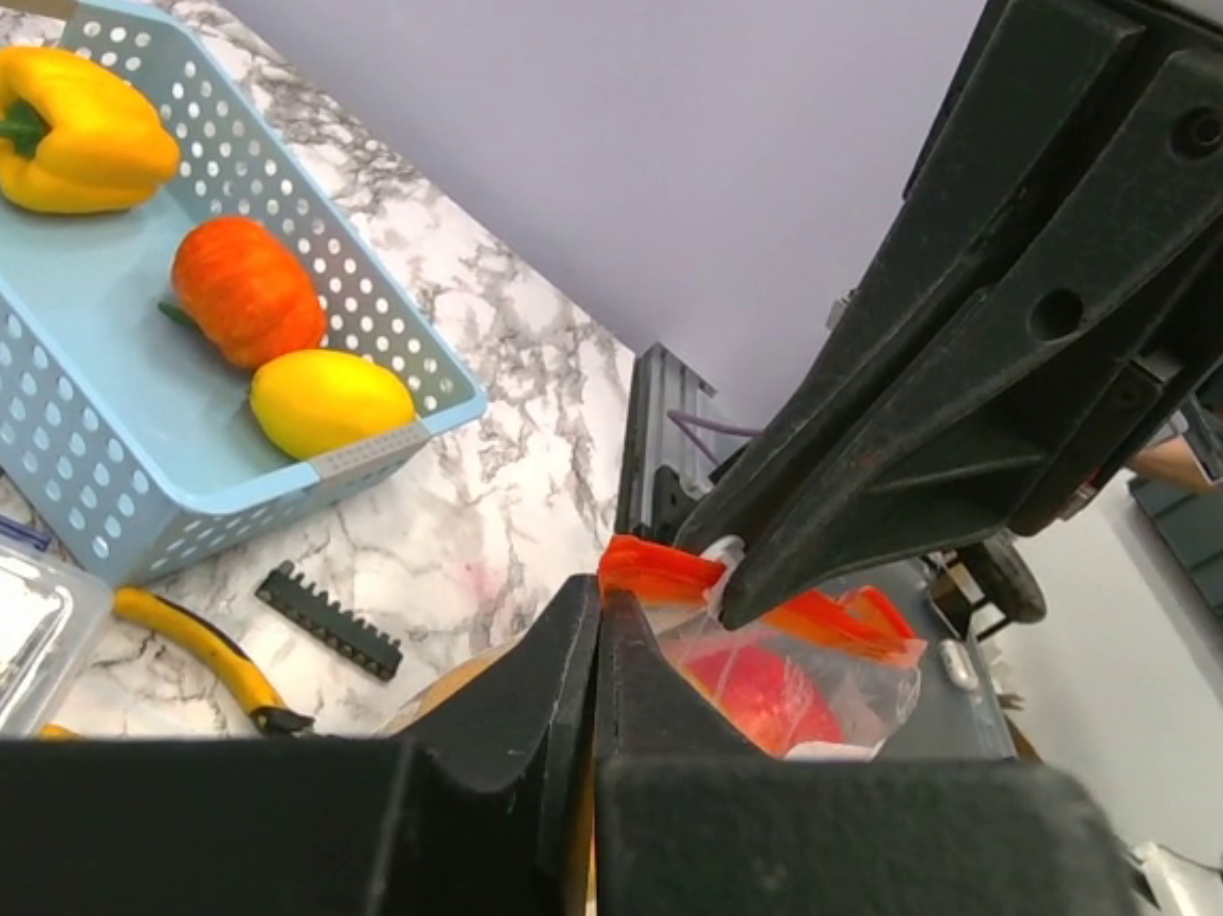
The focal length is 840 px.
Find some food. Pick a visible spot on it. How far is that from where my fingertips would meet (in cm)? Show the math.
Where the fingertips would meet: pixel (596, 610), depth ≈ 14.9 cm
Food: pixel (69, 141), depth ≈ 39.7 cm
Ahead = object depth - fingertip depth = 39.7 - 14.9 = 24.8 cm
Right of the fingertips ≈ -26.4 cm
Down from the fingertips ≈ -19.3 cm
Straight-line distance = √(ahead² + right² + down²) = √(24.8² + (-26.4)² + (-19.3)²) = 41.0 cm
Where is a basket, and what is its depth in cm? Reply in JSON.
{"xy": [111, 414], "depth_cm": 29.7}
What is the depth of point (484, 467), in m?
0.578
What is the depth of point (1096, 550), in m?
2.669
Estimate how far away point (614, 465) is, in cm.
71.1
